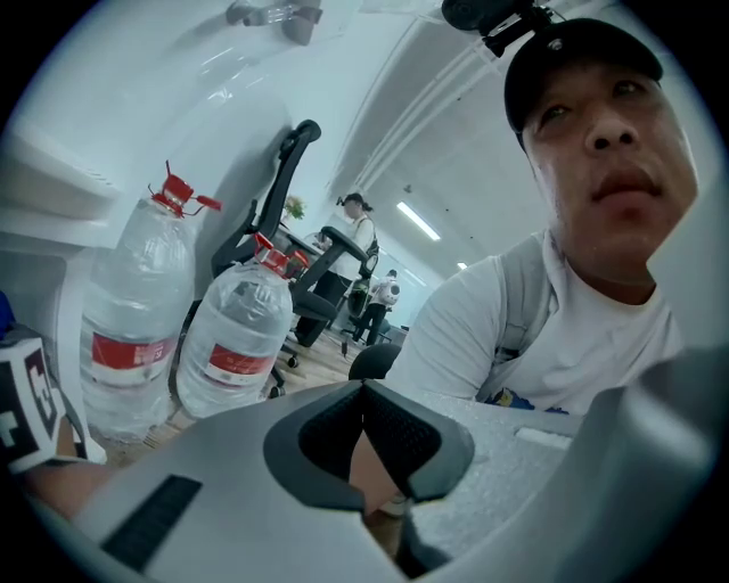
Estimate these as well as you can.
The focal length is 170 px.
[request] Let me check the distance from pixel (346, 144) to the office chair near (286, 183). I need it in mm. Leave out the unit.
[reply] 1940
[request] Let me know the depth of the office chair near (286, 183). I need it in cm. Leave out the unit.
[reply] 54.3
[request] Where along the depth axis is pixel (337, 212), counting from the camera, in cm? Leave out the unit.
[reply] 339.0
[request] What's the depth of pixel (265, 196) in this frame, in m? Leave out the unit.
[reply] 0.917
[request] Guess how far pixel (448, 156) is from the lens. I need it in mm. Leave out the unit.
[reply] 1987
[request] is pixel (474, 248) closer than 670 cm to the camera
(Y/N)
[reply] Y
